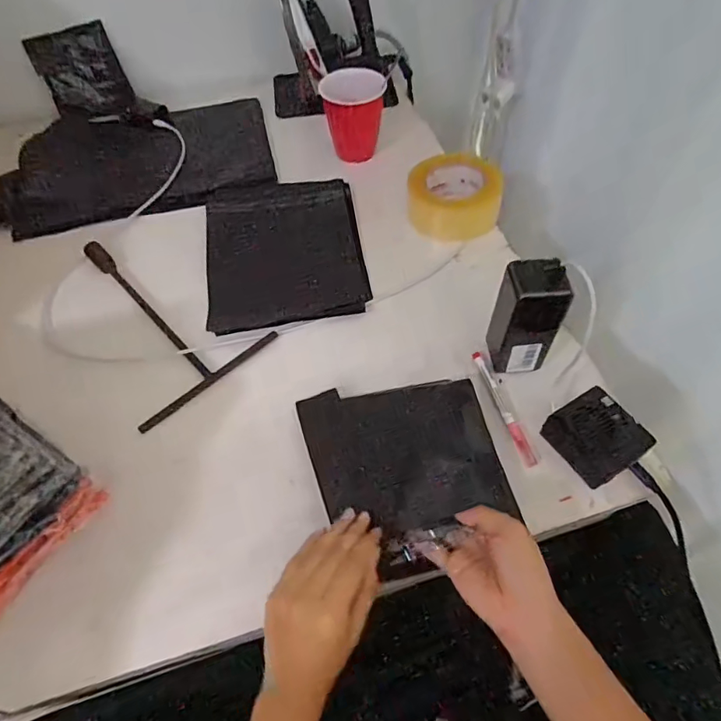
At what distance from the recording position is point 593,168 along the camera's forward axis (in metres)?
0.73

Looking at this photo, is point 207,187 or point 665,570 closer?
point 665,570

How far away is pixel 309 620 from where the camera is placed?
0.36m

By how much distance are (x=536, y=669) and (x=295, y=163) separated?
71.0cm

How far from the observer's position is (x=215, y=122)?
0.85 metres

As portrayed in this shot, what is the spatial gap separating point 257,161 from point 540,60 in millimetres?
461

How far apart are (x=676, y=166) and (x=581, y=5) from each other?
272mm

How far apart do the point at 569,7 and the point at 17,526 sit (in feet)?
2.93

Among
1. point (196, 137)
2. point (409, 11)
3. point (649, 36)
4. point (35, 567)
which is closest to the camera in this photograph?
point (35, 567)

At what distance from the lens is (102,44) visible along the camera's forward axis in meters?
0.83

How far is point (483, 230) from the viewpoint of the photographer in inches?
26.69

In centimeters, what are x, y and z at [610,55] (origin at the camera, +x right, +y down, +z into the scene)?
(33.2, -40.4, 66.2)

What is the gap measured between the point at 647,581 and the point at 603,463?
0.12 metres

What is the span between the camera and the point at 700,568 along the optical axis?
0.64 metres

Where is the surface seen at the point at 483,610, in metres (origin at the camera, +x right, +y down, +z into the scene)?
(0.094, 0.189, 0.379)

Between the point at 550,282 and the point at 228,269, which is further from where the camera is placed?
the point at 228,269

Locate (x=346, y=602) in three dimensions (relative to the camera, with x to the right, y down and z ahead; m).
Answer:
(-0.011, 0.178, 0.367)

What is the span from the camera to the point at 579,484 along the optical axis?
48.2 centimetres

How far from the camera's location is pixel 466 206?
0.69m

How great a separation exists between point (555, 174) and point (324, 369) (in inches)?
20.27

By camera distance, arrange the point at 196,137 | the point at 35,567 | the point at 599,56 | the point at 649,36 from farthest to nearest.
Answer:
1. the point at 196,137
2. the point at 599,56
3. the point at 649,36
4. the point at 35,567

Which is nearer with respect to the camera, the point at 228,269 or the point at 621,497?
the point at 621,497

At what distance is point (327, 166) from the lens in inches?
29.95
